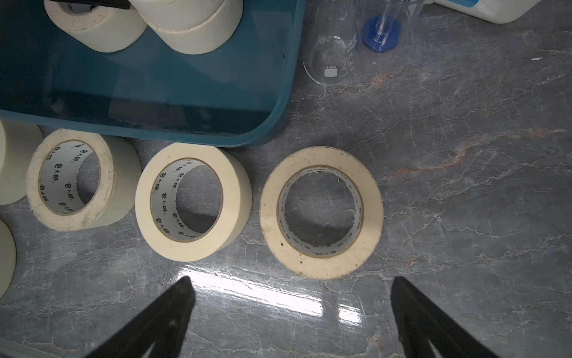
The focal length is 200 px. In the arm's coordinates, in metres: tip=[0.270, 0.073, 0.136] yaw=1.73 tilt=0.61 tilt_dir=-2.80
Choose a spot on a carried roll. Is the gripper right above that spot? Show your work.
Carried roll: pixel (58, 206)
Where the gripper would land: (304, 245)
Gap right in the image ~ -0.287 m
Gap up in the image ~ 0.031 m
Image right, in the arm's axes = (cos(yaw), sin(yaw)) = (cos(1.73), sin(1.73)) = (-0.159, 0.987)
Image up, in the arm's axes = (-sin(yaw), cos(yaw)) = (-0.987, -0.159)
Move = gap right * image right + gap up * image up = -0.287 * (-0.159, 0.987) + 0.031 * (-0.987, -0.159) = (0.015, -0.288) m
Target = tip + move = (0.270, 0.073) + (0.015, -0.288) = (0.285, -0.215) m
Distance to move = sqrt(0.015**2 + (-0.288)**2) = 0.288 m
Lined up (within 0.02 m)? 0.288 >= 0.02, so no
